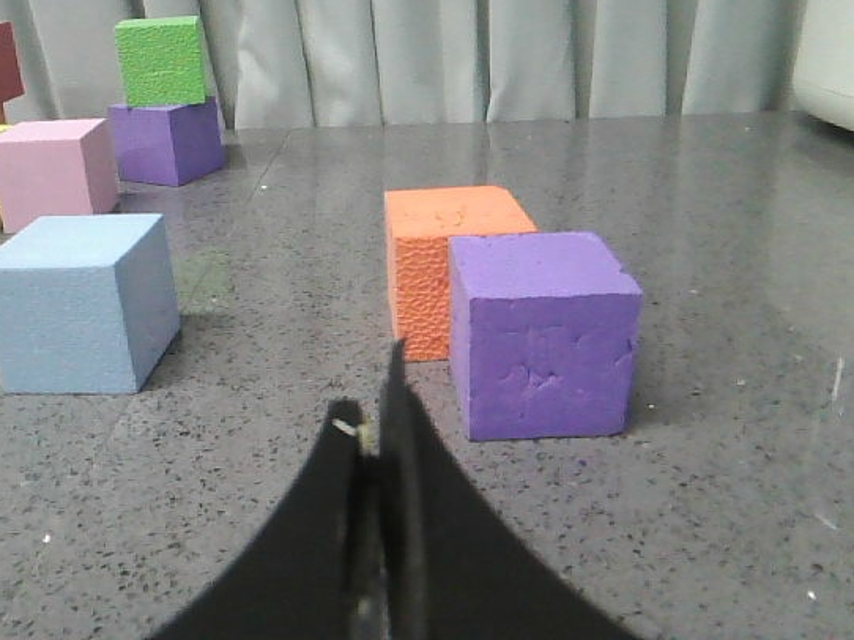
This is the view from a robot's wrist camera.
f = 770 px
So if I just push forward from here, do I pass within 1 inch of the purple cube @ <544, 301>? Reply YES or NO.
NO
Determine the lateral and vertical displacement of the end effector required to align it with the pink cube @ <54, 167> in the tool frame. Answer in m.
In the gripper frame, pointing the fingers straight at the pink cube @ <54, 167> calls for a shift of 0.204 meters to the left and 0.060 meters down.
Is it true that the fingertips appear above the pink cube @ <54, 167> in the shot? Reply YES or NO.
NO.
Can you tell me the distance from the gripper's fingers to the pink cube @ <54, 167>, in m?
approx 0.442 meters
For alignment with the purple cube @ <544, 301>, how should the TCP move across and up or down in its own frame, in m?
You'd move 0.058 meters to the right and 0.040 meters down.
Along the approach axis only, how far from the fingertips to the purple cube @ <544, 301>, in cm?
I'd say 14.3 centimeters.
